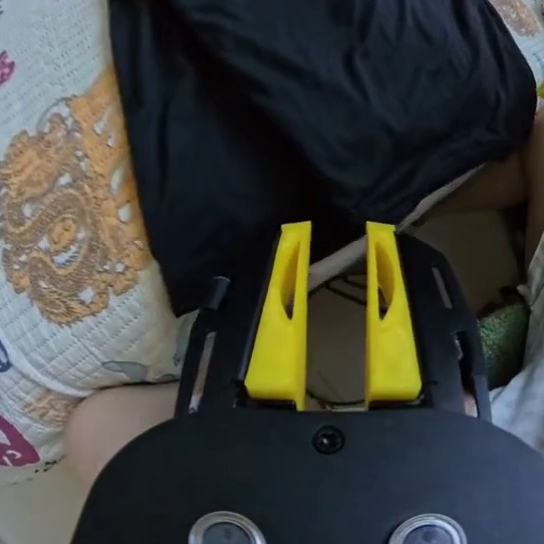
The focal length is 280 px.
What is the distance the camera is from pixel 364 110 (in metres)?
0.211

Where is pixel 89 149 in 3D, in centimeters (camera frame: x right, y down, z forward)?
(-16.1, -9.3, 20.2)

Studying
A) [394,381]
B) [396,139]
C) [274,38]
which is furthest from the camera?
[396,139]

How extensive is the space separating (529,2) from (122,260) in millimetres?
902

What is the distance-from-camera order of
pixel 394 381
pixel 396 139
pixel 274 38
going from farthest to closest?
pixel 396 139 > pixel 274 38 > pixel 394 381

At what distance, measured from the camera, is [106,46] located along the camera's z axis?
19.1 cm

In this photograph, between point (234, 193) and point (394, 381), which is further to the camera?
point (234, 193)

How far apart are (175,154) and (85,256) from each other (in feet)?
0.355

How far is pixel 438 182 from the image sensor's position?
0.837 feet

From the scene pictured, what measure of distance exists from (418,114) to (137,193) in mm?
271

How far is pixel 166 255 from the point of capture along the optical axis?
0.200 m

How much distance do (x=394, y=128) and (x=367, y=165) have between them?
50 mm

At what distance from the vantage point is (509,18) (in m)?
0.235

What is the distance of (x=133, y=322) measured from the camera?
21.6cm

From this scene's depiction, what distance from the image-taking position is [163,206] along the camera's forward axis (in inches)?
7.81

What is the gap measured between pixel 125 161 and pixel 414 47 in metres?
0.307

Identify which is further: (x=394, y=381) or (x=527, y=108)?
(x=527, y=108)

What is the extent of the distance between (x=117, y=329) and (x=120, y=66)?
221mm

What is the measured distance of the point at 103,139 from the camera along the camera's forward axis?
20.3 centimetres

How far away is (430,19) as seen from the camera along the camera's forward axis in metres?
0.202

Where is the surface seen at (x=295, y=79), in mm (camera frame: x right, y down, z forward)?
(13, -157, 197)

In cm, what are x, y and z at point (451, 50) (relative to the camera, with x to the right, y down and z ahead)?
(20.2, -25.7, 21.3)

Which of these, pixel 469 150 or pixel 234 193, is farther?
pixel 469 150
